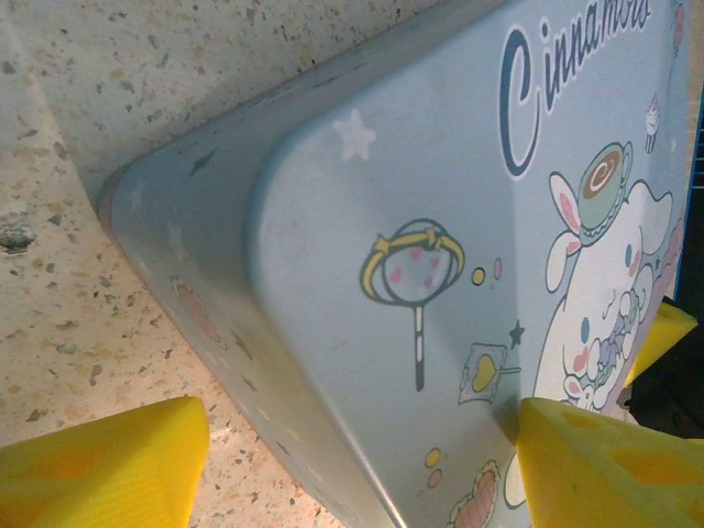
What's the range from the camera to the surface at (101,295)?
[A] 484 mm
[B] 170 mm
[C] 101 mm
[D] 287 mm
C

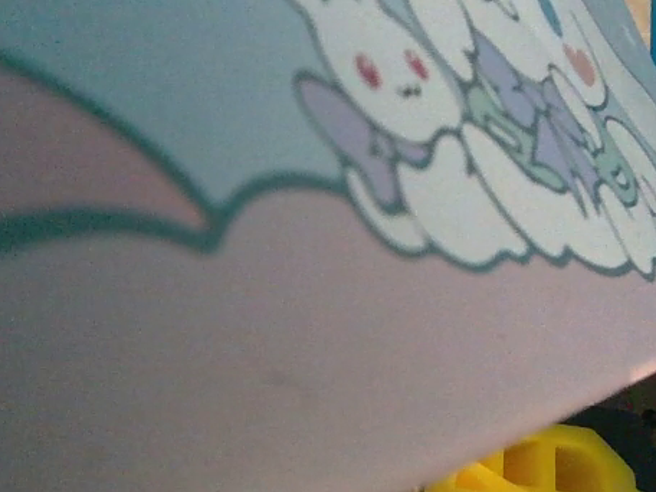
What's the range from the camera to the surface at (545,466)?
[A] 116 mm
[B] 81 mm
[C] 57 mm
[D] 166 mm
A

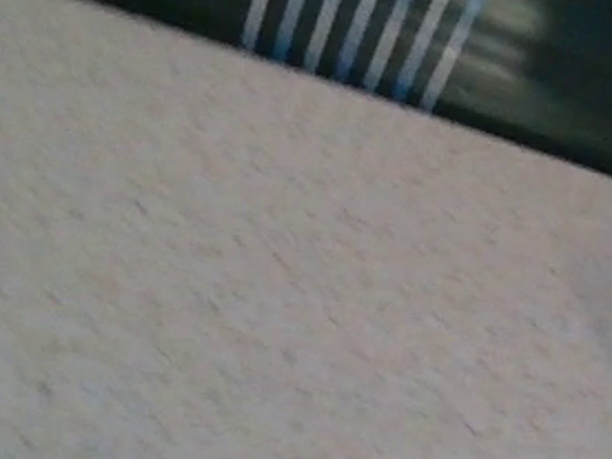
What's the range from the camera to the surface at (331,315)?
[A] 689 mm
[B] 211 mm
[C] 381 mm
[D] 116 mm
C

